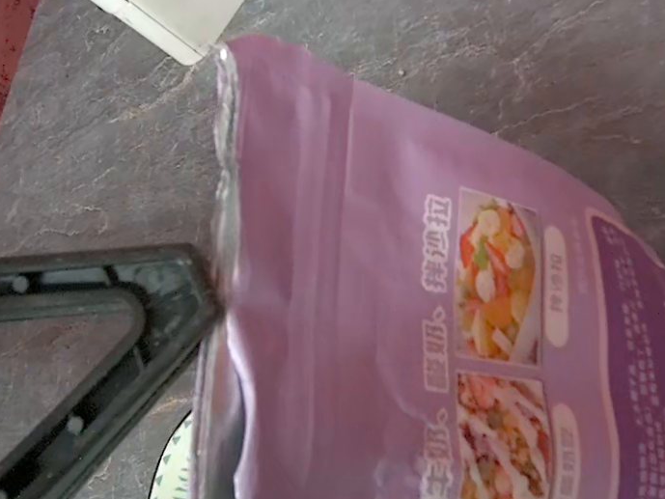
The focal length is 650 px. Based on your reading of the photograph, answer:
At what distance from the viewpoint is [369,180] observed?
0.14 meters

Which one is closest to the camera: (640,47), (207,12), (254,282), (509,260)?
(254,282)

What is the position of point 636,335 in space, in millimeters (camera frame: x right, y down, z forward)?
(88, 23, 185)

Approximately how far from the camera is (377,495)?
0.13 meters

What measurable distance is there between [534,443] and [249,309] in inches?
3.07

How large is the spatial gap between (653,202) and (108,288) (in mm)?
271

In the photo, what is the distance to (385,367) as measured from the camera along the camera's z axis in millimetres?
136

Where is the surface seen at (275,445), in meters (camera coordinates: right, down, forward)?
(-0.010, 0.032, 0.117)

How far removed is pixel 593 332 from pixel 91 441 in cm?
12.6

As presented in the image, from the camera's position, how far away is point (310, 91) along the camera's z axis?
0.465 ft

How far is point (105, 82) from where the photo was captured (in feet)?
2.04

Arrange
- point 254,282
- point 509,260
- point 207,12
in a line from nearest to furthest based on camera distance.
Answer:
point 254,282, point 509,260, point 207,12

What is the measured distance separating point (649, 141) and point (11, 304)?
297 mm

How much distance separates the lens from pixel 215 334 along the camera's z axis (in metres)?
0.12

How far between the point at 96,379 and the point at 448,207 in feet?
0.28

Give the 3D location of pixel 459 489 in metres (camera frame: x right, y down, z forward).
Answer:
(0.027, 0.047, 0.139)

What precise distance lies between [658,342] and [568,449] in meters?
0.06

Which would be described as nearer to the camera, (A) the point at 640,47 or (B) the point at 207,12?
(A) the point at 640,47

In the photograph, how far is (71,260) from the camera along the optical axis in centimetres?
11.9

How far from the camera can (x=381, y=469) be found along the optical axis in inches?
5.10

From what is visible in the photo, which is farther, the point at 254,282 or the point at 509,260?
the point at 509,260

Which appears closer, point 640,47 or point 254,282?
point 254,282

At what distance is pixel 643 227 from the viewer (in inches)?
12.02
